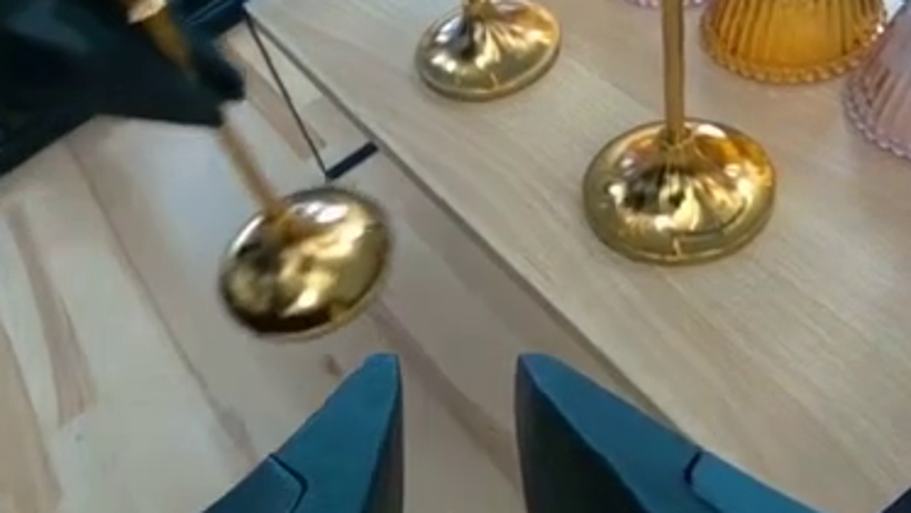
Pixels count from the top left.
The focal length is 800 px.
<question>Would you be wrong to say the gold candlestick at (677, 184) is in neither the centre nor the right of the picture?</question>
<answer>yes</answer>
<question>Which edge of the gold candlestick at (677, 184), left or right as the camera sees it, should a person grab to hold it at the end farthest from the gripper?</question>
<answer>right</answer>
